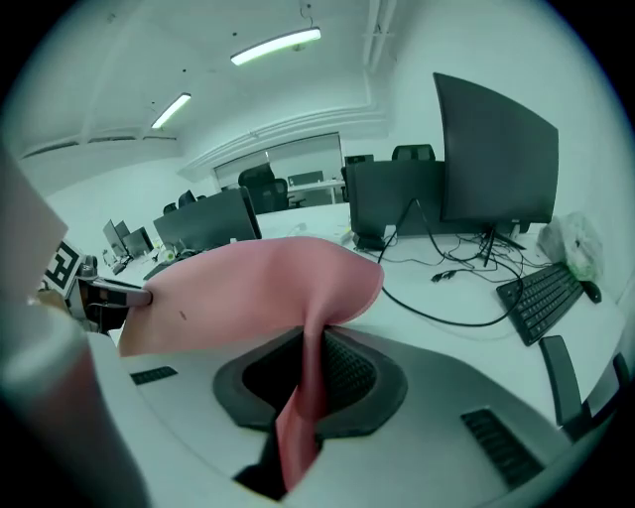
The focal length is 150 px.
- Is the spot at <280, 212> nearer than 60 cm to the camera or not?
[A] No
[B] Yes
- [A] No
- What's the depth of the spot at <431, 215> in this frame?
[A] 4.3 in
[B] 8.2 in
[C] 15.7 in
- [C] 15.7 in
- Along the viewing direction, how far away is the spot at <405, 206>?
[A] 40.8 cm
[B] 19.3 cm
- [A] 40.8 cm
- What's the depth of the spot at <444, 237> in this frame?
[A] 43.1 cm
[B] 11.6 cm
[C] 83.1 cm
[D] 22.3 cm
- [A] 43.1 cm
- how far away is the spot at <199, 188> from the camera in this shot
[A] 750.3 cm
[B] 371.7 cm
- [B] 371.7 cm
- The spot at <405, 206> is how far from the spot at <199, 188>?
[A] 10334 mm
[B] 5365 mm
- [B] 5365 mm
